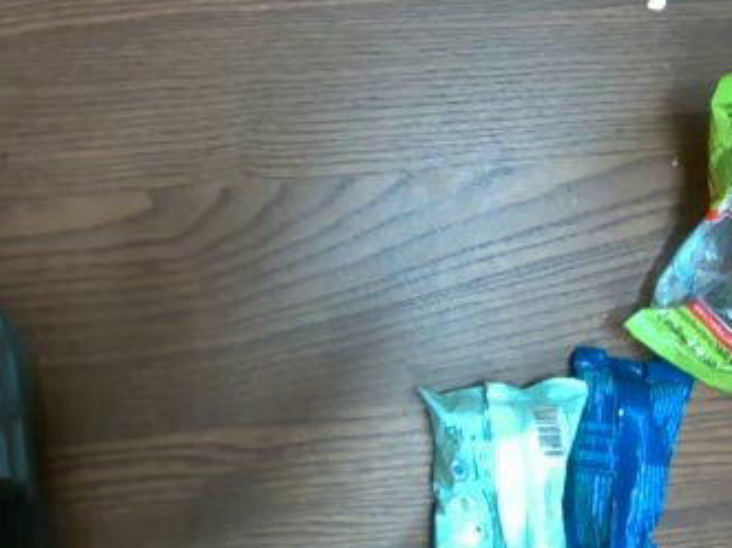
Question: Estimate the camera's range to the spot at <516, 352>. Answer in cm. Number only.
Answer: 37.9

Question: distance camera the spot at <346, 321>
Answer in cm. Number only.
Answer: 37.5

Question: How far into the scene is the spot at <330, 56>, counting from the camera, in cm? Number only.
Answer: 37.5

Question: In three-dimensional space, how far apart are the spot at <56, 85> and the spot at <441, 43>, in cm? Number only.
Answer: 19.8

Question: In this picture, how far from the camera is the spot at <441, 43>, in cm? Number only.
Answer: 37.8

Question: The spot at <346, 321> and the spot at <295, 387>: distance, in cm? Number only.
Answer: 4.3

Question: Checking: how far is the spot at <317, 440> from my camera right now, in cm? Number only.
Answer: 37.4

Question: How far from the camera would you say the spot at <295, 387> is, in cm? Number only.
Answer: 37.3

